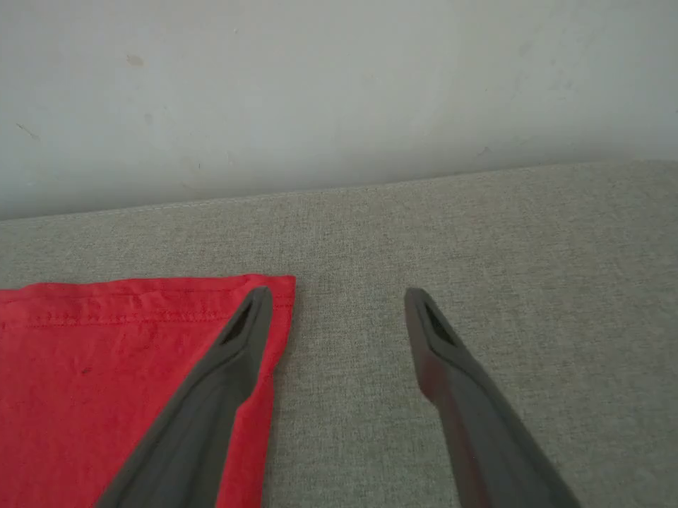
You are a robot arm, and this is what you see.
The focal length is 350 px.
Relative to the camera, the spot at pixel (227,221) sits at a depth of 23.0cm.
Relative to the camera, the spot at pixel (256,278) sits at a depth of 20.3cm.
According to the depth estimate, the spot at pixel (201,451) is 6.2cm from the camera.
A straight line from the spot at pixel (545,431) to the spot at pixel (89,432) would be 21.4cm long.
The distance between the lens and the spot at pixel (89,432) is 16.1cm.
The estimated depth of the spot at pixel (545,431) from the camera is 16.0cm.
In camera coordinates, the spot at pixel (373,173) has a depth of 35.6cm.
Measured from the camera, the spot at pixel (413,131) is 30.7cm away.
